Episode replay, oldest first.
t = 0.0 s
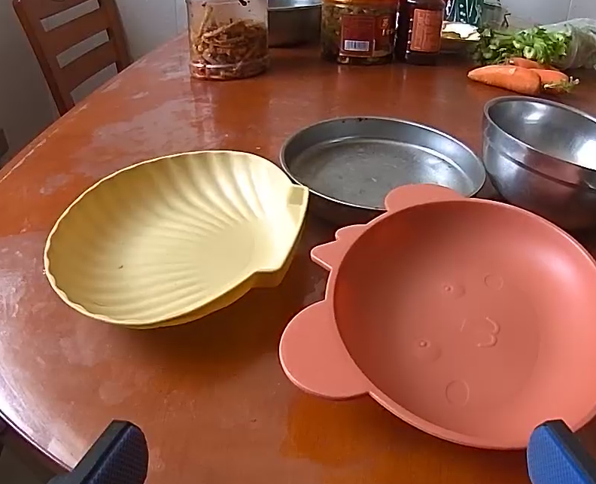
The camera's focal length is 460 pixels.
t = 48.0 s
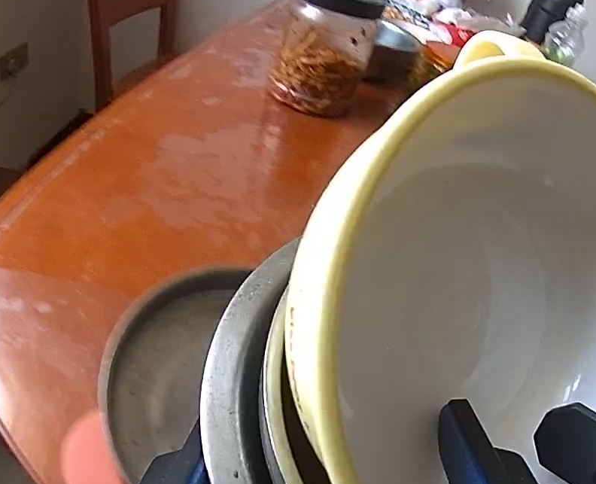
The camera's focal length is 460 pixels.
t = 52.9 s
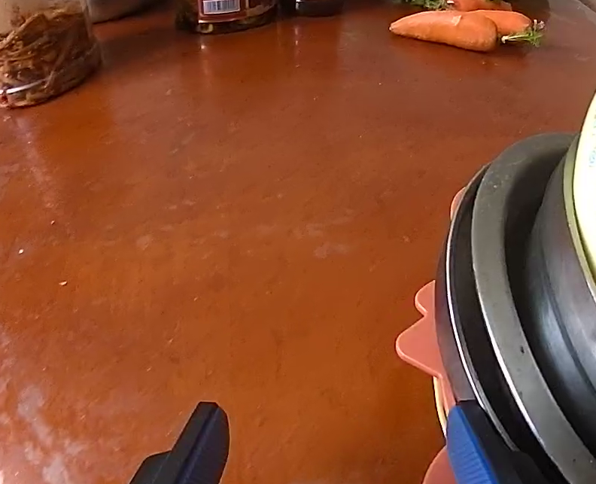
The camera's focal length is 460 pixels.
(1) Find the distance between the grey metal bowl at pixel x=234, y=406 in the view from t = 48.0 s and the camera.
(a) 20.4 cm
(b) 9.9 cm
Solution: (b) 9.9 cm
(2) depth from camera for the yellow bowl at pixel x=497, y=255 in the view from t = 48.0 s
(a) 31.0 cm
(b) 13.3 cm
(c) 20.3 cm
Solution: (b) 13.3 cm
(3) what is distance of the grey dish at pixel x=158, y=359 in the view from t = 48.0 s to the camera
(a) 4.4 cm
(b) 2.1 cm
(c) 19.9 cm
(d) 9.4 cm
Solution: (c) 19.9 cm
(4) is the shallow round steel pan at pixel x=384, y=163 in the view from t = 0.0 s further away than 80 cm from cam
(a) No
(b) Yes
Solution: (a) No
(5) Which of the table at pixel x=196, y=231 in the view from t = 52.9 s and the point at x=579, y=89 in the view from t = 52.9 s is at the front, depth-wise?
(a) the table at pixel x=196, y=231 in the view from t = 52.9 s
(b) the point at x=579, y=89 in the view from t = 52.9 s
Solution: (a) the table at pixel x=196, y=231 in the view from t = 52.9 s
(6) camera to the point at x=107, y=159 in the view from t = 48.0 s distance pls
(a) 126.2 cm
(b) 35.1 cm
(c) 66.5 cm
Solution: (b) 35.1 cm
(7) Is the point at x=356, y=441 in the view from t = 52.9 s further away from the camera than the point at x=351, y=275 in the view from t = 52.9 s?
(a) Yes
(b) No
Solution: (b) No
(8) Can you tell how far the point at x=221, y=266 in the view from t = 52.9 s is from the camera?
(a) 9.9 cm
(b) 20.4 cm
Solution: (b) 20.4 cm
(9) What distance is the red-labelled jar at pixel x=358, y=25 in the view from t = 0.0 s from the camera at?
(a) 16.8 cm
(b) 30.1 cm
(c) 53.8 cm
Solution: (c) 53.8 cm
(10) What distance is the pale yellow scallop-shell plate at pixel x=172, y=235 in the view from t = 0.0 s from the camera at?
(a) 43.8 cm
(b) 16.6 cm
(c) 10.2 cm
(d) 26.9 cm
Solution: (d) 26.9 cm
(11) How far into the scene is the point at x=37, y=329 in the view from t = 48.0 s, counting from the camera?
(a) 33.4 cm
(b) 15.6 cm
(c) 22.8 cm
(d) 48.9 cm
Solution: (c) 22.8 cm
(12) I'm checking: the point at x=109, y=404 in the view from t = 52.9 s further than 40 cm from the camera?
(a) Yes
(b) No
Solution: (b) No
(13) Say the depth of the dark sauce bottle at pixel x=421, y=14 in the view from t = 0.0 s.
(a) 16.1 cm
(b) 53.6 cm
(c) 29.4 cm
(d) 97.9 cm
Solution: (b) 53.6 cm
